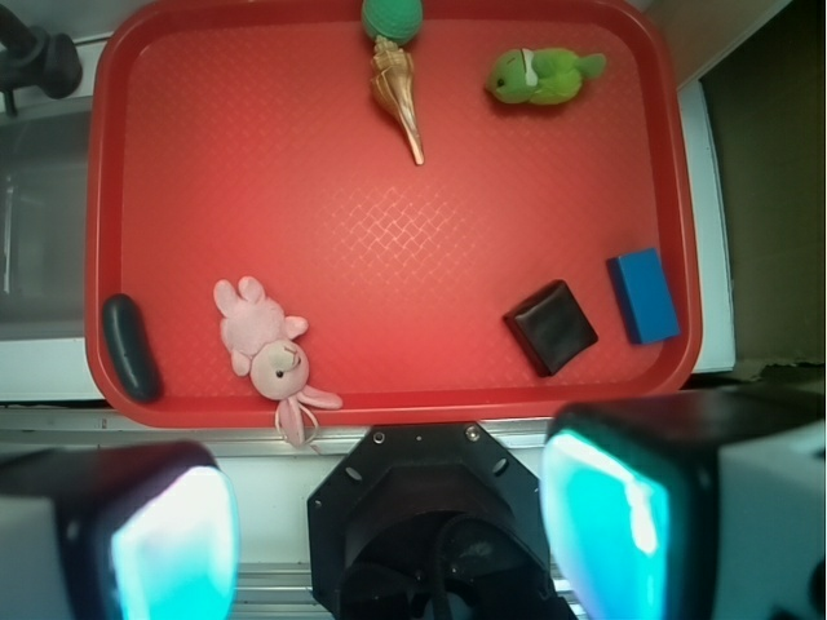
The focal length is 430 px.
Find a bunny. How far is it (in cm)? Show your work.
Pixel: (279, 371)
Edges: (261, 352), (317, 424)
Size in the image = √((317 − 261)² + (424 − 352)²) = 91 px
Real size ≈ 5.6 cm
Depth = focal length × real size / size in the image = 430 × 5.6 / 91 = 26.5 cm
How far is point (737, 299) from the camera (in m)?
0.29
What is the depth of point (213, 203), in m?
0.28
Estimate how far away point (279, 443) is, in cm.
27.1
